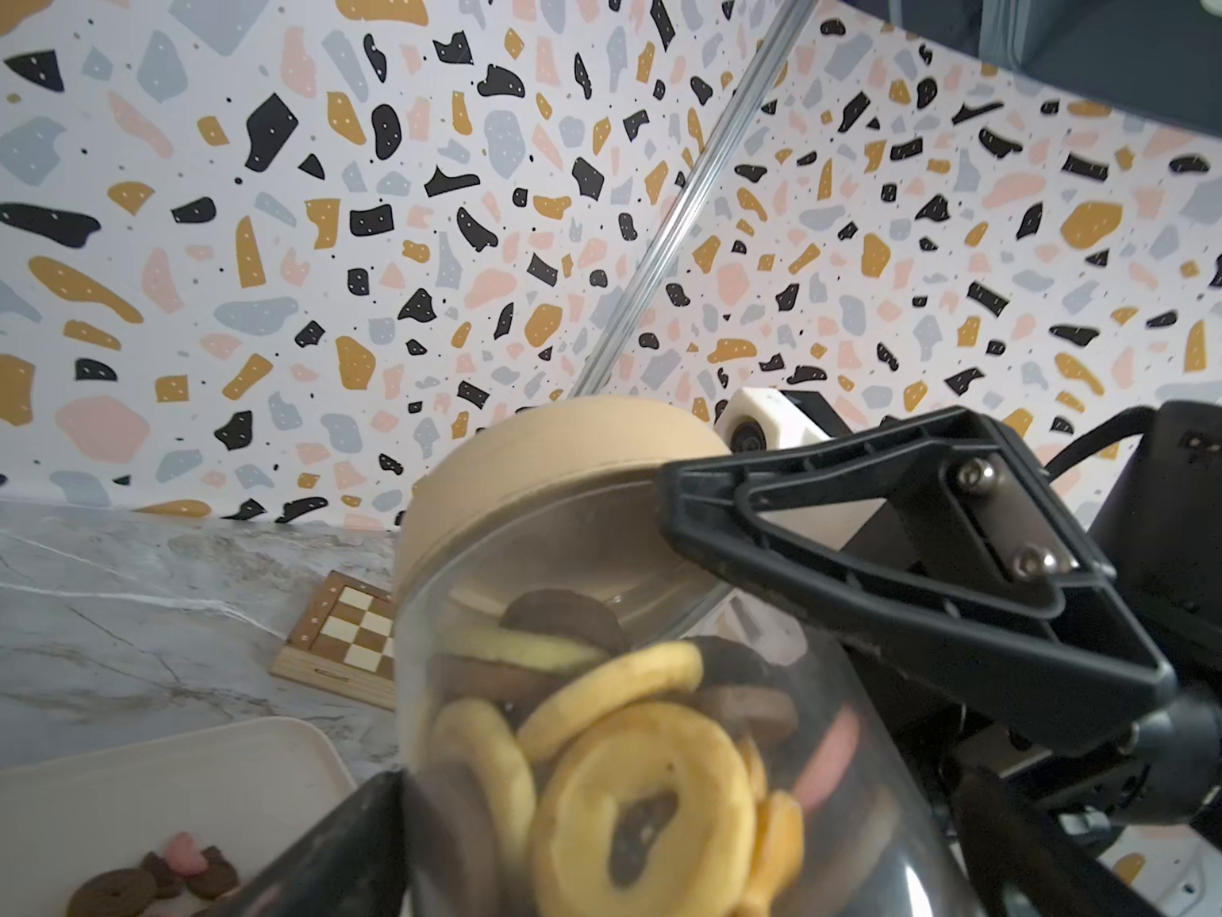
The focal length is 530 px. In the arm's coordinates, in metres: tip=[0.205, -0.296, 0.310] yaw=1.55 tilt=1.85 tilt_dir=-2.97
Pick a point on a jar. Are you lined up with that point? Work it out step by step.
Jar: pixel (574, 699)
Spot straight below the gripper: (690, 798)
Offset right in the picture ≈ -0.028 m
Offset up in the picture ≈ -0.015 m, ignoring height (the point only appears above the landing spot because of the viewpoint)
Picture right, in the arm's axes = (cos(yaw), sin(yaw)) = (cos(1.55), sin(1.55)) = (0.021, 1.000)
Picture up, in the arm's axes = (-sin(yaw), cos(yaw)) = (-1.000, 0.021)
Move = offset right × picture right + offset up × picture up = -0.028 × (0.021, 1.000) + (-0.015) × (-1.000, 0.021) = (0.014, -0.028) m
Goal = tip + move = (0.205, -0.296) + (0.014, -0.028) = (0.219, -0.324) m
Length of the move = √(0.014² + (-0.028)²) = 0.031 m
Lined up (within 0.02 m)? 0.031 ≥ 0.02, so no
